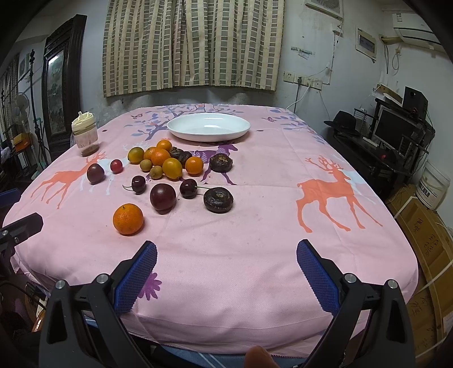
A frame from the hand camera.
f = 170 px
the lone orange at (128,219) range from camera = 192 millimetres
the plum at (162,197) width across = 40 millimetres
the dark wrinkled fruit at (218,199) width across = 43 millimetres
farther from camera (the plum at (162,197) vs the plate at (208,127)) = the plate
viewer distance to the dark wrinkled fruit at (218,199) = 247 millimetres
